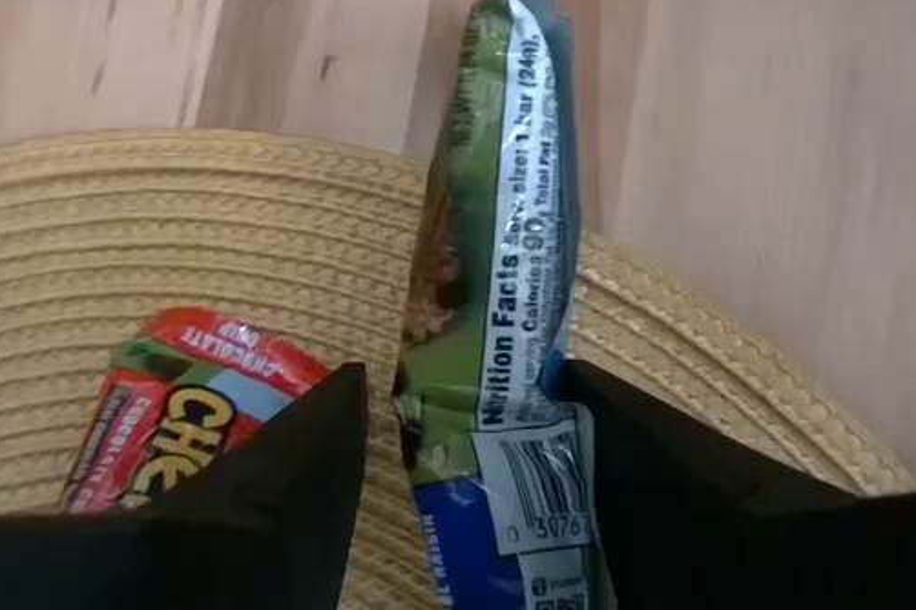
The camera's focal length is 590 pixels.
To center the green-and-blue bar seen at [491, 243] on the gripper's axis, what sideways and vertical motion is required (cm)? Right by 0.2 cm; up by 3.0 cm.
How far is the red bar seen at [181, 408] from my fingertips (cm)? 4.9 cm.
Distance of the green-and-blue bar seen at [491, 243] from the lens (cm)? 8.9 cm.
